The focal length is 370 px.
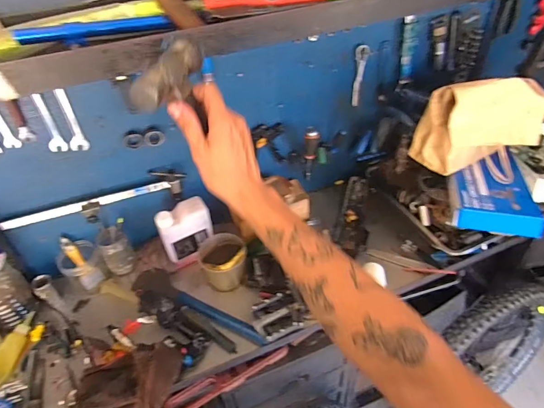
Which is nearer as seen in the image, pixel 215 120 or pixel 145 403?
pixel 215 120

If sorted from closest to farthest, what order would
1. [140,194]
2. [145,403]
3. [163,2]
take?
1. [163,2]
2. [145,403]
3. [140,194]

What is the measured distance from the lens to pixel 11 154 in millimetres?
754

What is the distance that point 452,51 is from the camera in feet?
3.38

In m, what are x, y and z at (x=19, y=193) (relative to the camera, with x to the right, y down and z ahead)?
(-0.568, -0.023, 0.819)

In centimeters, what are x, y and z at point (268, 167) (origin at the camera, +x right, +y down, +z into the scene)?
(-1.0, -10.4, 103.5)

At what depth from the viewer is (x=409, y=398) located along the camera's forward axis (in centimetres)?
32.7

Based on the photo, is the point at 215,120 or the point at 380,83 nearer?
the point at 215,120

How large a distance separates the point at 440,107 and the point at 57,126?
849 millimetres

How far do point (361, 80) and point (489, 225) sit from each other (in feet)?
1.60

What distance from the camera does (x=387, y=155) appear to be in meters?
1.16

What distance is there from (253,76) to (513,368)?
147.3 centimetres

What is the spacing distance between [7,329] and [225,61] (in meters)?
0.80

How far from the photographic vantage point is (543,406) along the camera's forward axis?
1.56 m

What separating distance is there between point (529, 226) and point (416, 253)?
269 mm

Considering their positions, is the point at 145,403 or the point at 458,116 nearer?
the point at 145,403

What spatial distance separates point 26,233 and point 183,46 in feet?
2.42

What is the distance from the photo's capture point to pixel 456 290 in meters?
1.04

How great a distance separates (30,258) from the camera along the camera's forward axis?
2.978ft

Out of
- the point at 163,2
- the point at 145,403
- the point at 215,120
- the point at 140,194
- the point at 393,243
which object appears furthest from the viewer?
the point at 393,243

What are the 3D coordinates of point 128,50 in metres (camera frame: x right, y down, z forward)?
(-0.209, -0.224, 0.525)

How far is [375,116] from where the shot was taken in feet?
3.54

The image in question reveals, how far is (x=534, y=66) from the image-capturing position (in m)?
0.91
